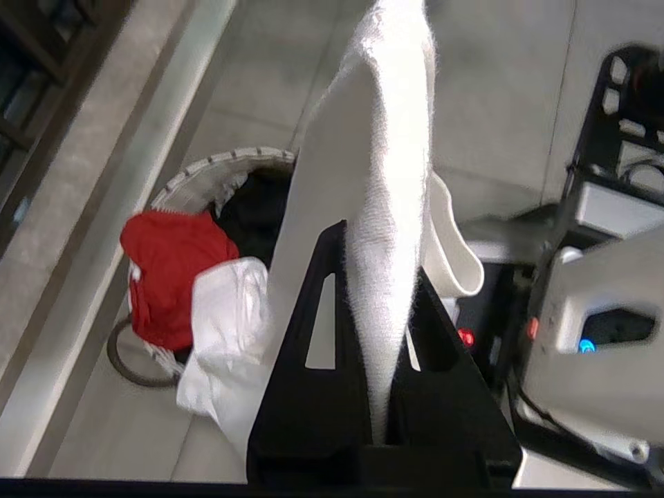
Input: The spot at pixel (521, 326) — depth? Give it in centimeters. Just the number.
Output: 58.7
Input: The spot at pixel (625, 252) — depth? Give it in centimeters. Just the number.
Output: 40.3
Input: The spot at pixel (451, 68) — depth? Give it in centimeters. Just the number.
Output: 116.3
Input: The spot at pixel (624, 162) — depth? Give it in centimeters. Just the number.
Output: 57.2
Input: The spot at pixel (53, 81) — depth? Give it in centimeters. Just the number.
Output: 75.8
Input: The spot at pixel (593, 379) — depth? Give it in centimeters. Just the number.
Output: 37.7
